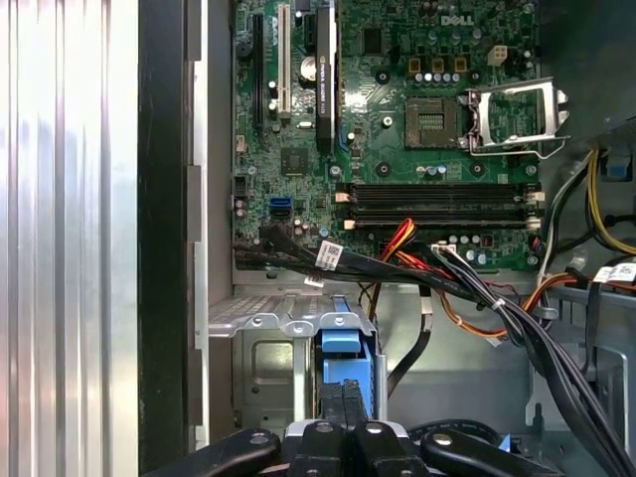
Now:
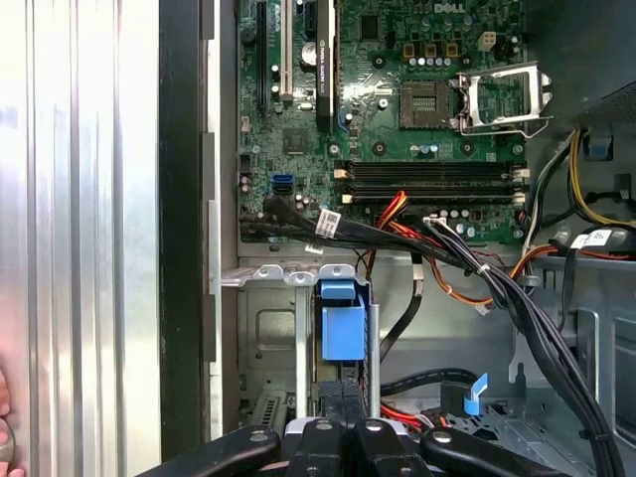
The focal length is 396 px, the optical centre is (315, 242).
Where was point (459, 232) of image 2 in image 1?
[469, 259]
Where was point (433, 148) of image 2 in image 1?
[441, 169]
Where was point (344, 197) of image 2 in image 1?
[346, 222]
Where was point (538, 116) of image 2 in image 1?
[553, 136]
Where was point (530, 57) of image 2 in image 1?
[543, 71]
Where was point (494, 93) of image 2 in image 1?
[505, 111]
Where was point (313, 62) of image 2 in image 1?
[313, 77]
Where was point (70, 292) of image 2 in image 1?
[53, 322]
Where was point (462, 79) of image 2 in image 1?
[472, 95]
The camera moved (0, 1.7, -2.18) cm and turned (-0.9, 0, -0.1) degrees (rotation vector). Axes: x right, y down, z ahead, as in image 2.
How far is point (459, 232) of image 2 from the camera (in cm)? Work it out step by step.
Same point in image 1: (469, 259)
Lens distortion: small
Corrected for the turn = (469, 259) rotated by (0.9, 0, 0.1) degrees = (469, 253)
Parallax in y = 253 − 232 = 21 px
Pixels from centre = 253 − 242 = 11 px
Depth = (focal length × move down − pixels from centre × move ahead) / parallax = (396 × 1.7 − 11 × (-2.18)) / 21 = (673.2 − (-23.98)) / 21 = 697.18 / 21 = 33.2 cm
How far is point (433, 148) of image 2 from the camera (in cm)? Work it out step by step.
Same point in image 1: (441, 169)
Lens distortion: small
Corrected for the turn = (441, 169) rotated by (0.9, 0, 0.1) degrees = (442, 163)
Parallax in y = 163 − 148 = 15 px
Pixels from centre = 163 − 242 = -79 px
Depth = (focal length × move down − pixels from centre × move ahead) / parallax = (396 × 1.7 − (-79) × (-2.18)) / 15 = (673.2 − 172.22) / 15 = 500.98 / 15 = 33.4 cm
